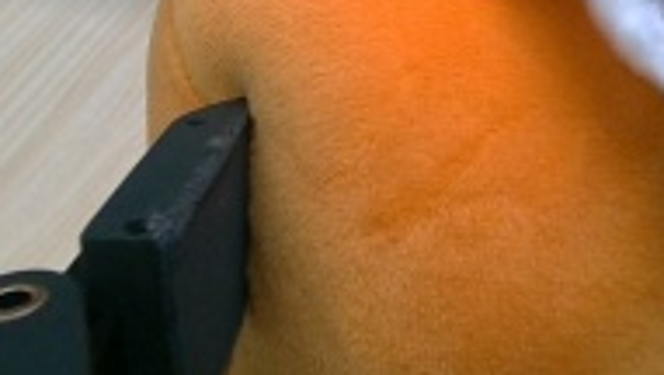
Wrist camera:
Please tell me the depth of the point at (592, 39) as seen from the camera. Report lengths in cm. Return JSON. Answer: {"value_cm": 7.9}
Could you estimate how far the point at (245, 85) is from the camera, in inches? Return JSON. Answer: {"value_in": 3.5}
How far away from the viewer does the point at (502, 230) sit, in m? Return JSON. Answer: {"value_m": 0.078}
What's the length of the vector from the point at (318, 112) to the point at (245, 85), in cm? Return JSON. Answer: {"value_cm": 1.2}
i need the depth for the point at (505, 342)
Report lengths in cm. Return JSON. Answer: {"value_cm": 7.8}
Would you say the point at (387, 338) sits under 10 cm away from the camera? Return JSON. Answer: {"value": true}
